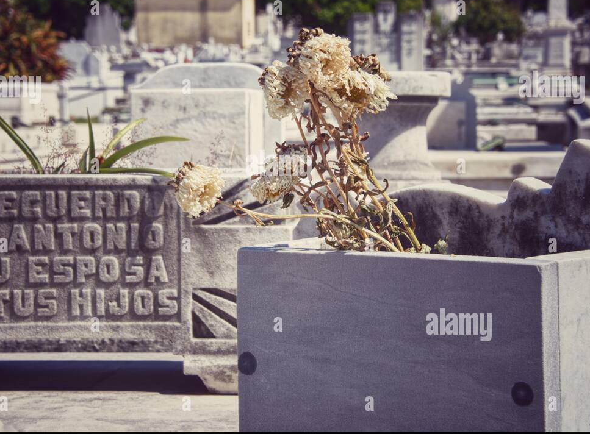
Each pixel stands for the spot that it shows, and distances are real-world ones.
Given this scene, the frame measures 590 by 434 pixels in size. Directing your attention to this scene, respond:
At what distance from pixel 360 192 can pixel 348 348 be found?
613mm

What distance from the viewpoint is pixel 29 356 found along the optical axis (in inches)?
226

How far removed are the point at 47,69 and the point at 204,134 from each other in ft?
32.8

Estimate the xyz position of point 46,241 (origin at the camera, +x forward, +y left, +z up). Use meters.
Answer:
(4.58, 1.28, -0.13)

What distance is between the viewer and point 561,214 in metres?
3.17

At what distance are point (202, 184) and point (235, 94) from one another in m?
2.96

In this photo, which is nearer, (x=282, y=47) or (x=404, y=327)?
(x=404, y=327)

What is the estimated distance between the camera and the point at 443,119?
1107cm

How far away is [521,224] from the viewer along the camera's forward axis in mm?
3304

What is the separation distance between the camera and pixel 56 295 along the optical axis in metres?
4.62

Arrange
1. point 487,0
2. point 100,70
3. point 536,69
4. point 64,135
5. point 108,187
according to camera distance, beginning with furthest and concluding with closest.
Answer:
point 487,0 → point 536,69 → point 100,70 → point 64,135 → point 108,187

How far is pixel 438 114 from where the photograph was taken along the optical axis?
11045 mm

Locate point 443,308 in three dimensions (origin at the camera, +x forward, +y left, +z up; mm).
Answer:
(2731, -450, -277)

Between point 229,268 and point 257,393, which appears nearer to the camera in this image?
point 257,393

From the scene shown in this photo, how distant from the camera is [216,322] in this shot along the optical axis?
4.70 meters

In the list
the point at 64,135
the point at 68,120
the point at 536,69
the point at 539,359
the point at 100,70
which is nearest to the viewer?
the point at 539,359

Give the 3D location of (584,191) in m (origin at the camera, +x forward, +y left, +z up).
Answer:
(3.08, -0.99, 0.09)

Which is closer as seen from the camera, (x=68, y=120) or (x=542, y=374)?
(x=542, y=374)

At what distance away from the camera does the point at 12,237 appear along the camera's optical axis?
4.58 metres

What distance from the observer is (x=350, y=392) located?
2919 millimetres

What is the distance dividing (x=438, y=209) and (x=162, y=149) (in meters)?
2.90

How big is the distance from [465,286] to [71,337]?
8.50ft

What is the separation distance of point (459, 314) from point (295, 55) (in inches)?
39.3
